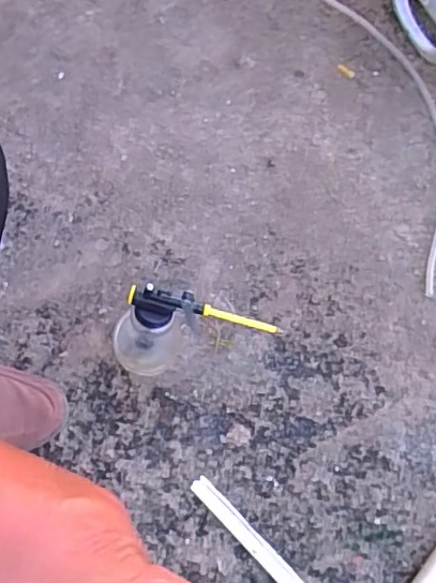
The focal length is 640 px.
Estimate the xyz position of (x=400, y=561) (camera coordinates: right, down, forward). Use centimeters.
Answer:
(19.5, 28.9, 71.3)

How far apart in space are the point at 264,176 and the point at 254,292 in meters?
0.18

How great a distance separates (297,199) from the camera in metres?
0.90

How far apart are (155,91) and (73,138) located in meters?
0.16

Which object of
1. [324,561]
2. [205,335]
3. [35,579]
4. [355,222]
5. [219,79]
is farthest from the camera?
[219,79]

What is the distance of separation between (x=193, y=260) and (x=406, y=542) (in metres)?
0.42

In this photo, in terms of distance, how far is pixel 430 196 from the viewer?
91.3 centimetres

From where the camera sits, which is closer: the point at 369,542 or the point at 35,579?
the point at 35,579

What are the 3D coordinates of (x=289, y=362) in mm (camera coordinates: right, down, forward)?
(88, 88, 803)

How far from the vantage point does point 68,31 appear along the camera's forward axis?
1041 mm

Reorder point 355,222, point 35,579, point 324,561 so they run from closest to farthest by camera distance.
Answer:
point 35,579, point 324,561, point 355,222

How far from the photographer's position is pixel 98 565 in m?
0.20

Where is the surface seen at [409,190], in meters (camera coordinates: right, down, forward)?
(0.271, -0.145, 0.917)

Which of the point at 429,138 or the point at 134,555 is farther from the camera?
the point at 429,138

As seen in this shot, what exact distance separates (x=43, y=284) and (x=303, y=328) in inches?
13.43

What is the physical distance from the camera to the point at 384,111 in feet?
3.19

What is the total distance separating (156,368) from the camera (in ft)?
2.56

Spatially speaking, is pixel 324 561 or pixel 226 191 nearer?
pixel 324 561

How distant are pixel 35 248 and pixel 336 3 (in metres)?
0.65

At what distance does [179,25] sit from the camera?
1.06m

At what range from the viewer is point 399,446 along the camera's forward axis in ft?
2.51

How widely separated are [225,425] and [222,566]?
0.15 m

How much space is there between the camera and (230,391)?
782 mm
